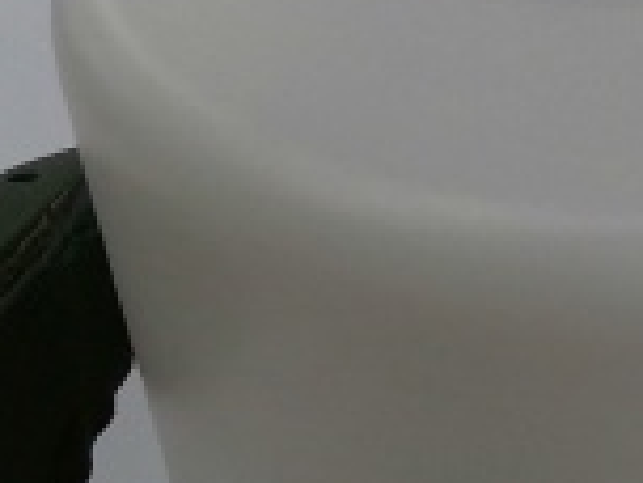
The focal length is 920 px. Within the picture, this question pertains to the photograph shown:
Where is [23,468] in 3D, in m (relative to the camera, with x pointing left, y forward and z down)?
(0.024, 0.081, 0.019)

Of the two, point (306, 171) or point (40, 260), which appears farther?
point (40, 260)

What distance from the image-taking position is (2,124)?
0.819 feet

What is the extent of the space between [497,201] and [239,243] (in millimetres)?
15

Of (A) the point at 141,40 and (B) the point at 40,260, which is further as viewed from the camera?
(B) the point at 40,260

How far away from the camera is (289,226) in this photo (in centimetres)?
5.1

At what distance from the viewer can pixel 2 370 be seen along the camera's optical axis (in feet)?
0.249

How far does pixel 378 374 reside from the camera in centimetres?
5.4

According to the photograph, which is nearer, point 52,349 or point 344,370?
point 344,370

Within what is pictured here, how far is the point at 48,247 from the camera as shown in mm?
82

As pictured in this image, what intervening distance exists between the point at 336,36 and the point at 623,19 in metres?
0.019

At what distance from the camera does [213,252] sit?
2.19 inches

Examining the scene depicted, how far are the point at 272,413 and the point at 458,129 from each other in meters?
0.024

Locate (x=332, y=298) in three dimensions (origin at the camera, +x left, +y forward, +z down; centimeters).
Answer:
(-0.1, 5.2, 0.3)

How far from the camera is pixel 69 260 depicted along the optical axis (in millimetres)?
83

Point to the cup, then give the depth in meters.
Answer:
[556, 218], 0.046 meters

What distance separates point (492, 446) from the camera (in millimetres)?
55
